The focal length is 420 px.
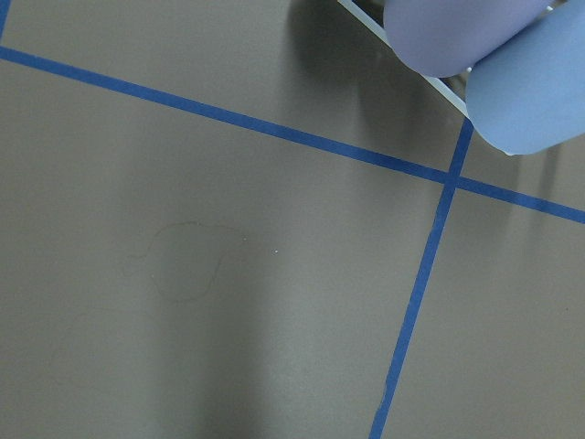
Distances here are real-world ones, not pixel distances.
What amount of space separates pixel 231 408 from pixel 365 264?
6.54 inches

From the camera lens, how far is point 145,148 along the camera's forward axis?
0.344 m

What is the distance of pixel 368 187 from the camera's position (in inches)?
13.62

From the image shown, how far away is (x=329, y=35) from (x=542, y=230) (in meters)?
0.236

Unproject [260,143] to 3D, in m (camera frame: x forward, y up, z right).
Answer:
(0.344, 0.061, -0.026)

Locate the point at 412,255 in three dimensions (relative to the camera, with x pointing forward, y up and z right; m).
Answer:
(0.349, -0.031, 0.099)

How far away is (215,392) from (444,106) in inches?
11.96

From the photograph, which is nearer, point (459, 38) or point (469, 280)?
point (459, 38)

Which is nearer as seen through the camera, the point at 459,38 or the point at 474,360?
the point at 459,38

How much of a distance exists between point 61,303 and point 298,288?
198mm

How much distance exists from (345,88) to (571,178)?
0.656ft

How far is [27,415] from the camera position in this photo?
0.356m

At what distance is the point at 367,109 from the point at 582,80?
0.526 feet

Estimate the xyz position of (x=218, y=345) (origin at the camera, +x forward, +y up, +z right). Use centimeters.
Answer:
(35.4, -10.7, -6.3)

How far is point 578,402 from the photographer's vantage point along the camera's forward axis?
356mm

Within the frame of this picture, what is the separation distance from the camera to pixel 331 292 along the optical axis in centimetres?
35.1

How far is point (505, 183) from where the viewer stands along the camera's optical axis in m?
0.345

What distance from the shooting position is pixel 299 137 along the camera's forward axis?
1.125 ft

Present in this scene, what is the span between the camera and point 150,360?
13.95 inches

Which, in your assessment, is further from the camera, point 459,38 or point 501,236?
point 501,236

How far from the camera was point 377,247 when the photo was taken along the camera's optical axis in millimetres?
349
